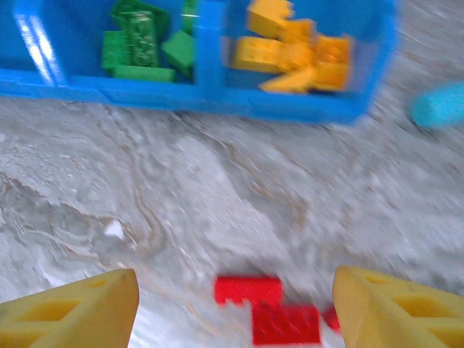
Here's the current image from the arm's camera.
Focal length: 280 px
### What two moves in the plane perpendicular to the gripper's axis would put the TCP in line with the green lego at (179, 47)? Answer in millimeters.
Left: 59 mm and up: 66 mm

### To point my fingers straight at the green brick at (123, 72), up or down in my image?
Up

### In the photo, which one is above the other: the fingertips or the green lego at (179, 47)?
The green lego at (179, 47)

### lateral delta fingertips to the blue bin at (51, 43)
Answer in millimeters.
Left: 163 mm

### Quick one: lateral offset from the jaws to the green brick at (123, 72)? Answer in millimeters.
Left: 119 mm

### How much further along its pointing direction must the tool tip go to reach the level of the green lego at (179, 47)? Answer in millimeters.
269 mm

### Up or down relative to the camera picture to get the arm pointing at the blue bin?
Up

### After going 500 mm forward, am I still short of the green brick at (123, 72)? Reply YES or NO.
NO

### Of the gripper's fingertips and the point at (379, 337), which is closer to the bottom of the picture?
The point at (379, 337)

